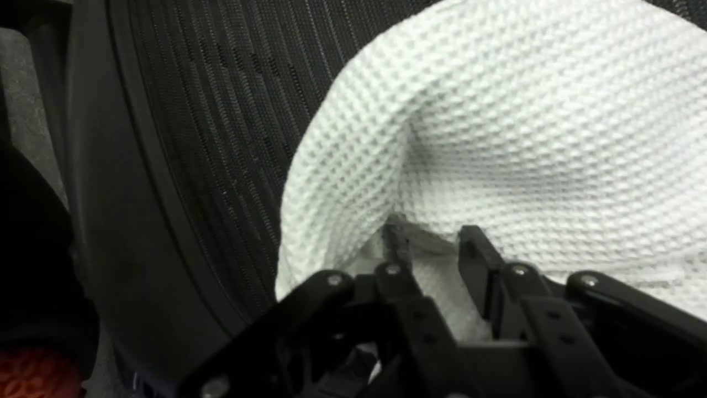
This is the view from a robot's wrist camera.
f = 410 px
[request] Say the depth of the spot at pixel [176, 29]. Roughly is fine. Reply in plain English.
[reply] It's about 0.26 meters away.
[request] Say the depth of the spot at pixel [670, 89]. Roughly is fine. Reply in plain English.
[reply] It's about 0.14 meters away.
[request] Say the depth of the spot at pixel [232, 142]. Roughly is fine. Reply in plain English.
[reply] It's about 0.25 meters away.
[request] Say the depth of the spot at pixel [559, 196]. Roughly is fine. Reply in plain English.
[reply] It's about 0.15 meters away.
